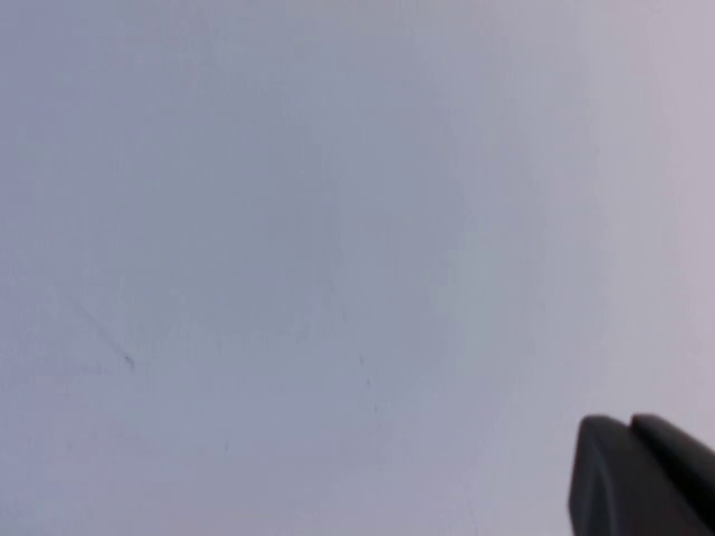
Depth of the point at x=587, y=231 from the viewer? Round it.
44 cm.
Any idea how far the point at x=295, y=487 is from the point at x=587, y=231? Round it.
25 cm.
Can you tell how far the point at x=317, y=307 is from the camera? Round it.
42 cm.
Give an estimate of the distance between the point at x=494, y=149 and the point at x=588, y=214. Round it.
8 cm.
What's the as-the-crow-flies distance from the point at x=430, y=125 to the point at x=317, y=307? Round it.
13 cm.
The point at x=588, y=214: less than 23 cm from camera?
Nope.
